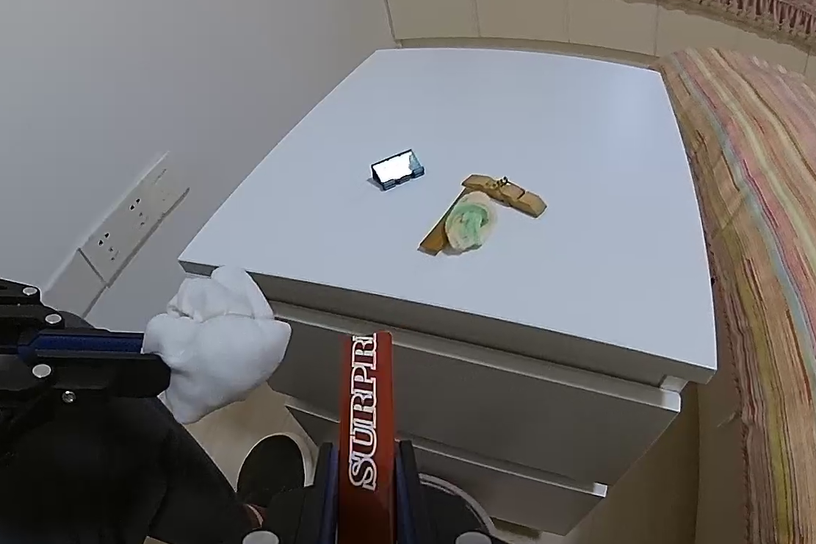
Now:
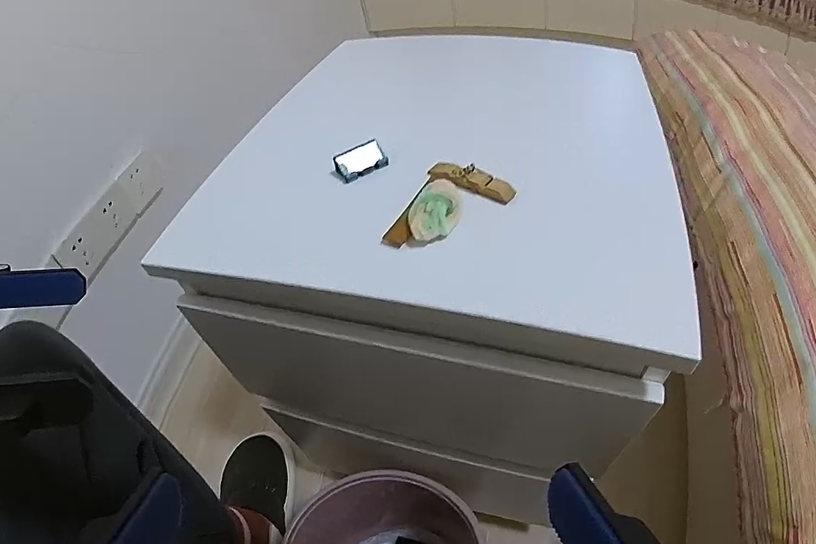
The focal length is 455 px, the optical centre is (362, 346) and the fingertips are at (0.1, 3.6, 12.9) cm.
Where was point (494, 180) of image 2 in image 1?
[526, 193]
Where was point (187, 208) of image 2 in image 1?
[223, 209]
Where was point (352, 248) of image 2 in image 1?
[390, 254]
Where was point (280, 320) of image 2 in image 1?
[319, 321]
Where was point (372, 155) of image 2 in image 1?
[409, 164]
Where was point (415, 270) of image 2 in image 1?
[451, 277]
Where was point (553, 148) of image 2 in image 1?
[581, 164]
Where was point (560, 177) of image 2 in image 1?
[587, 193]
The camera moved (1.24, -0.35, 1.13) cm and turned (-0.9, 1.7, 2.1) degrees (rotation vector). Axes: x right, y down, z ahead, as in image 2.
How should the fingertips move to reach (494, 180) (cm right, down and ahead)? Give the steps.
Same point in image 1: (526, 193)
Lens distortion: too large to triangulate
Estimated depth ≈ 24.6 cm
Right of the camera ≈ 7.8 cm
Down from the camera ≈ -9.8 cm
From the fingertips = (right, down, depth) − fingertips = (7.8, -9.8, 24.6) − (0.1, 3.6, 12.9) = (7.7, -13.4, 11.7) cm
Is that point where the fingertips would close? no
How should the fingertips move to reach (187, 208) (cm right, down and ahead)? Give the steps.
Same point in image 1: (223, 209)
Lens distortion: too large to triangulate
Estimated depth ≈ 31.6 cm
Right of the camera ≈ -13.3 cm
Down from the camera ≈ -10.5 cm
From the fingertips = (right, down, depth) − fingertips = (-13.3, -10.5, 31.6) − (0.1, 3.6, 12.9) = (-13.4, -14.1, 18.7) cm
Is that point where the fingertips would close? no
